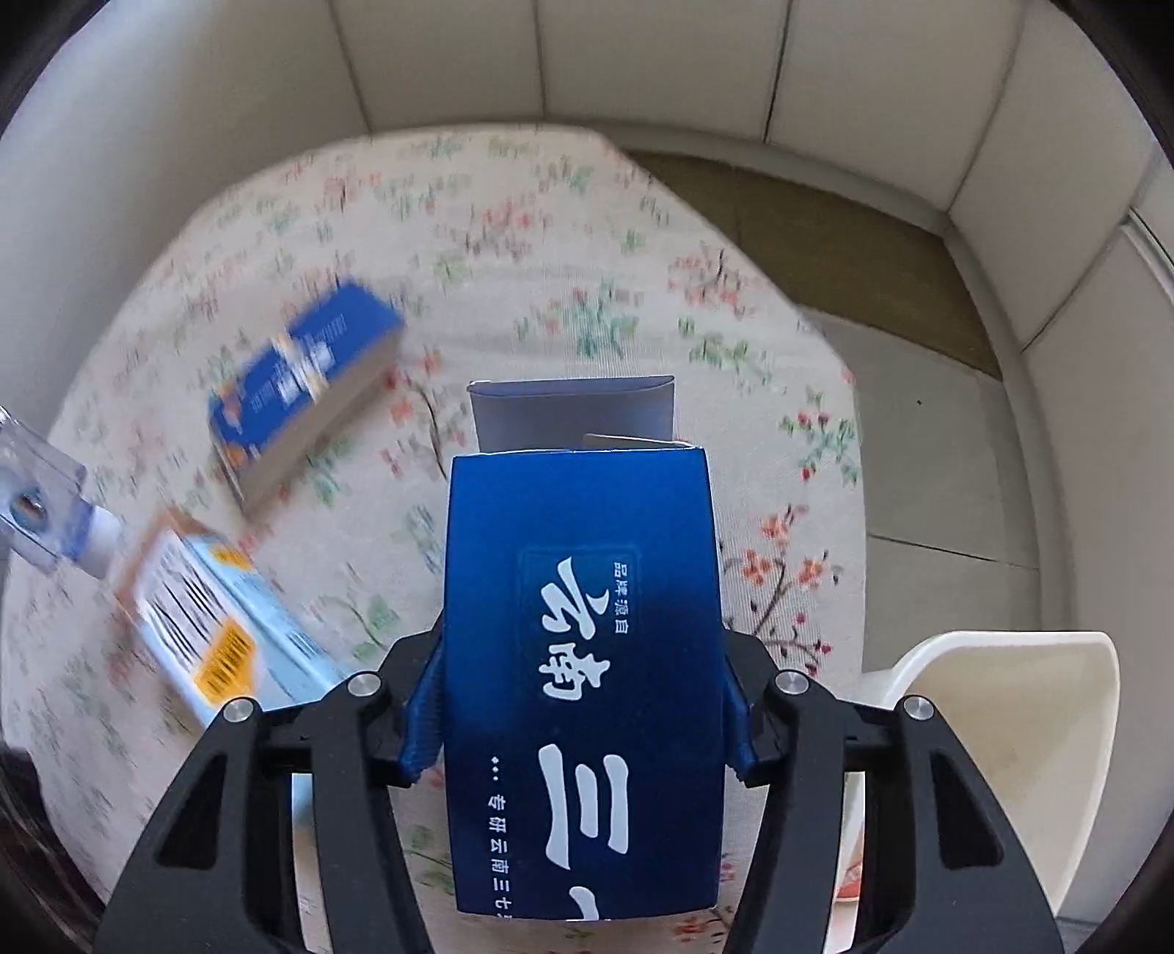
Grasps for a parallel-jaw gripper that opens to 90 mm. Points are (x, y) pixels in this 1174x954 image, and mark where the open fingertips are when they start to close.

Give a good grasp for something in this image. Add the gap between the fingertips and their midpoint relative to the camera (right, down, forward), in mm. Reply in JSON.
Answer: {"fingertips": [[273, 332], [332, 456]], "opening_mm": 89, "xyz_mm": [-122, -43, 164]}

